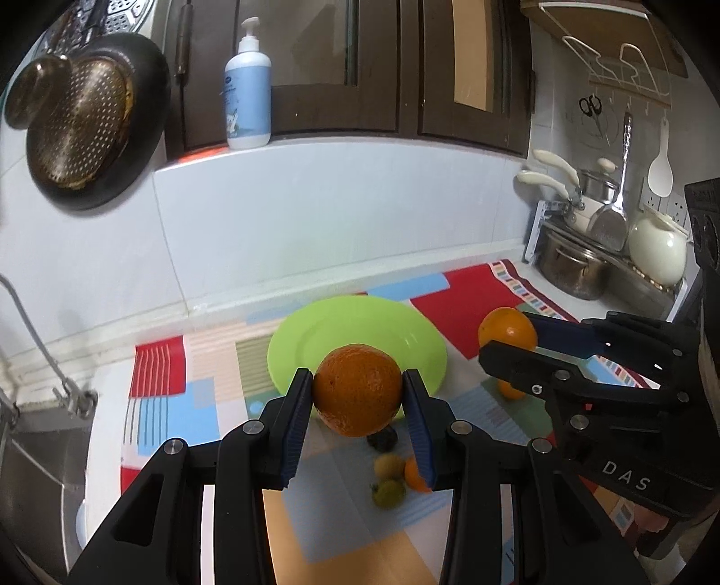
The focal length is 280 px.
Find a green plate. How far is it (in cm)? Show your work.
Pixel: (331, 323)
Edge pixels: (269, 345), (444, 344)
Size in the image = √((444 - 269)² + (345 - 344)²) = 175 px
Real size ≈ 22.2 cm
Depth = focal length · real size / size in the image = 280 · 22.2 / 175 = 35.5 cm
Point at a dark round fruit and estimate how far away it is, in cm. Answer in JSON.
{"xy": [383, 441], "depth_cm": 23.1}
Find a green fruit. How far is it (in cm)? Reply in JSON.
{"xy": [388, 494], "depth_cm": 18.5}
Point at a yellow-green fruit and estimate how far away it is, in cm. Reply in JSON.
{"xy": [388, 465], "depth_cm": 20.7}
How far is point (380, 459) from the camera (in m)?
0.215
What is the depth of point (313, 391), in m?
0.113
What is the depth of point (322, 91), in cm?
31.7
